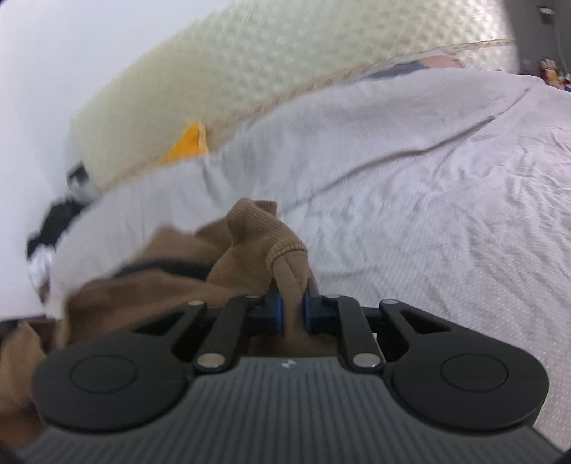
Find the distance between the spot at pixel (383,111) and the camera.
A) 238mm
B) 476mm
C) 955mm
D) 119mm
B
If you measured from the camera, how much farther would the spot at pixel (119,182) be than the spot at pixel (198,179)?
A) 165mm
B) 319mm
C) 1194mm
D) 617mm
B
Tell me how far into the scene the spot at pixel (75,271) sits, measured from the camera.
A) 1296mm
B) 2790mm
C) 602mm
C
Check if the spot at pixel (222,195) is closer to camera than the spot at pixel (398,329).
A) Yes
B) No
B
